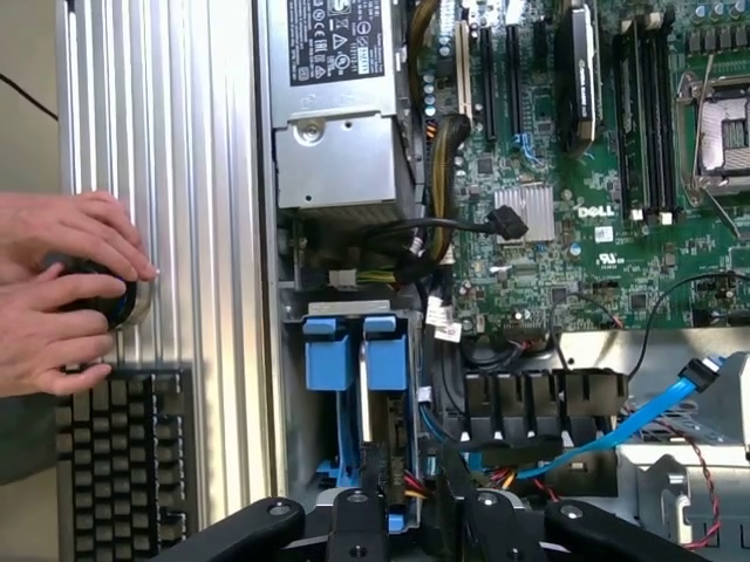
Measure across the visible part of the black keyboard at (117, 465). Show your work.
Physical size ≈ 12.4 cm
Opposite edges: (58, 467), (195, 463)
Apparent size = √((195 - 58)² + (467 - 463)²) = 137 px
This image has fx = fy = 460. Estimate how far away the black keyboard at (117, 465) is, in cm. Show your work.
Distance from the camera = focal length × physical size / apparent size = 460 × 12.4 / 137 = 41.6 cm
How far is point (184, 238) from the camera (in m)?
0.44
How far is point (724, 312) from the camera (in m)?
0.34
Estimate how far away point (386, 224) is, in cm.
30.3
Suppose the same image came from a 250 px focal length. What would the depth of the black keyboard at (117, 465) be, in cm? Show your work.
Distance from the camera = focal length × physical size / apparent size = 250 × 12.4 / 137 = 22.6 cm
